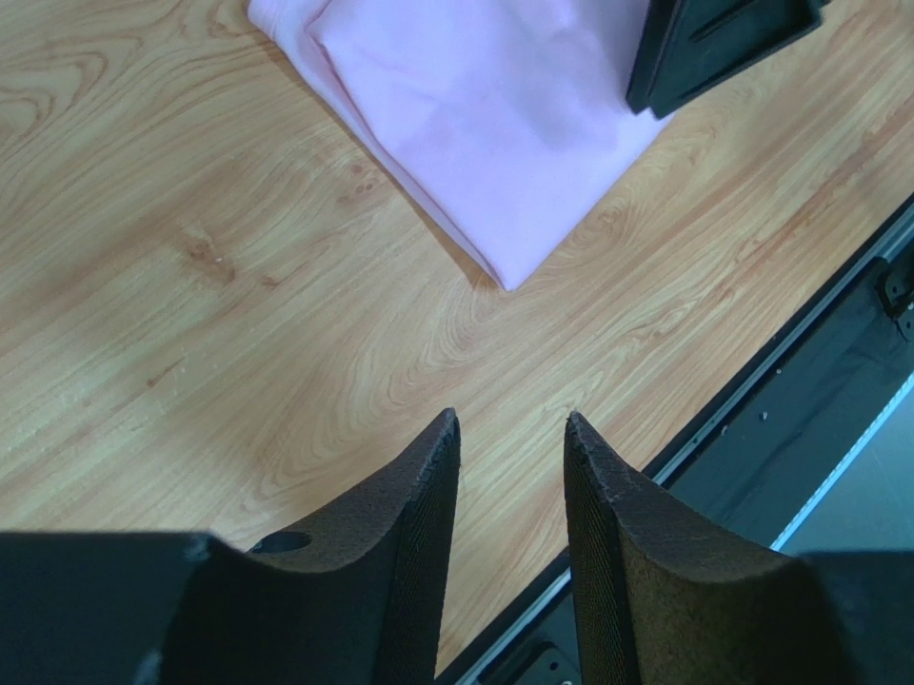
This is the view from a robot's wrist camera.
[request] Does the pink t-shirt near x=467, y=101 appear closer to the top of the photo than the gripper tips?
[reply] Yes.
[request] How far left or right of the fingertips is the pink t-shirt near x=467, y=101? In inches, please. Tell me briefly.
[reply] 1.1 in to the left.
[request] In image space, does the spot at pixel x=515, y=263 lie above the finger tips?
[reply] Yes.
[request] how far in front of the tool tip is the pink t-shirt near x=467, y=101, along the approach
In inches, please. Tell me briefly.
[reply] Close to 10.0 in.
